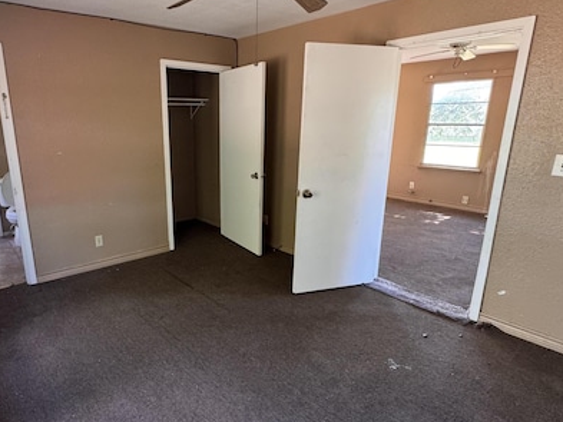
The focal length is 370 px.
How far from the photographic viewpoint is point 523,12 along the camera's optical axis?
94.1 inches

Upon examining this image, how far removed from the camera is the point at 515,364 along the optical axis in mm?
2392

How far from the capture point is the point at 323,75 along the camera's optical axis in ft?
8.85

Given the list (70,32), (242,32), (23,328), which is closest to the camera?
(23,328)

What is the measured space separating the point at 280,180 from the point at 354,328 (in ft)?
5.67

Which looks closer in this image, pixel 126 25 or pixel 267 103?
pixel 126 25

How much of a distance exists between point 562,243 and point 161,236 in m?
3.11

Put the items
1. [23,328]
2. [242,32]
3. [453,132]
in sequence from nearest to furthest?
[23,328] < [242,32] < [453,132]

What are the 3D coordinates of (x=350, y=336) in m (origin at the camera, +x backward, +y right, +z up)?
(-2.51, 0.41, -0.82)

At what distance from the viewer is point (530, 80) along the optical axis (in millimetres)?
2440

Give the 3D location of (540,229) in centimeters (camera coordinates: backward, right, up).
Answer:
(-252, 150, -11)

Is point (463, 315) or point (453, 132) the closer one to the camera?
point (463, 315)

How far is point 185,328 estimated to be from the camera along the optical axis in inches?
95.0

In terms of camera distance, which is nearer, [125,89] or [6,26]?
[6,26]

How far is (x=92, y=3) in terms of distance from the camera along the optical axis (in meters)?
2.49

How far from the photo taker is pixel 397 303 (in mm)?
3008

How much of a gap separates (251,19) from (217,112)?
51.9 inches

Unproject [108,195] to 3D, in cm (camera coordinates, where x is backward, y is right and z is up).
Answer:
(-318, -164, 15)

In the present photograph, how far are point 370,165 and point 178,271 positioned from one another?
1.89 metres

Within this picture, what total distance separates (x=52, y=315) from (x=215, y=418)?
1527 millimetres

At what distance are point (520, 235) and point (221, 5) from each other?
101 inches

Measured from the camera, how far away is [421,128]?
6.25 m

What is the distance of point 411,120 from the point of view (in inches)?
249
